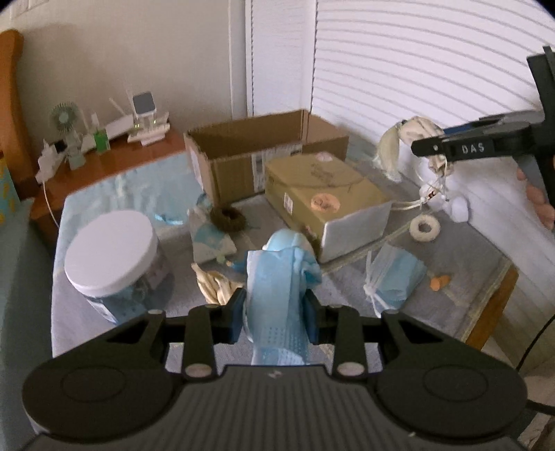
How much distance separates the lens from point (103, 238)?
20.1cm

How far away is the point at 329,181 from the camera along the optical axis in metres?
0.28

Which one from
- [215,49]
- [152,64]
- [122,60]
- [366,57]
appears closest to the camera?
[366,57]

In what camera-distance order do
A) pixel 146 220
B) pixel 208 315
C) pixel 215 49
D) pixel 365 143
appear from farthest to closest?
1. pixel 215 49
2. pixel 365 143
3. pixel 146 220
4. pixel 208 315

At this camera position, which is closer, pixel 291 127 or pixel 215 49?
pixel 291 127

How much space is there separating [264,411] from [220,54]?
3.521 ft

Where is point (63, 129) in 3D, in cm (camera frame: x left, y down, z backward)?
(60.1, -29.5, -50.6)

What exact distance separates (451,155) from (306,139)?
13.01 inches

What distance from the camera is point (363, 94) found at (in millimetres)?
439

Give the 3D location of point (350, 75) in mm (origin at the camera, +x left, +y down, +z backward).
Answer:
(-156, -322, -440)

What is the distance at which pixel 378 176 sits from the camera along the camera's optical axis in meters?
0.40

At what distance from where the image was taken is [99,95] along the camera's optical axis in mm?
664

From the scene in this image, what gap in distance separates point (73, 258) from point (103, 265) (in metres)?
0.04

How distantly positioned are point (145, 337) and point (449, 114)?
0.44 meters

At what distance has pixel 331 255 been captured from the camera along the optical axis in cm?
26.7

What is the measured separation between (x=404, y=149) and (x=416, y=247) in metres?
0.22

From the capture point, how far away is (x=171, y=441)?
0.04 meters

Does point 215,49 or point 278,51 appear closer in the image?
point 278,51

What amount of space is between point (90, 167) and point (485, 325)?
2.905 ft

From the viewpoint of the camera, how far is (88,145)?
2.156 feet

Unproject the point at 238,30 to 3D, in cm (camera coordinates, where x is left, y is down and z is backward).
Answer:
(13.5, -76.9, -75.3)

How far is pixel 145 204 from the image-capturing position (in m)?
0.35

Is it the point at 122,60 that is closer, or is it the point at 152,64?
the point at 122,60
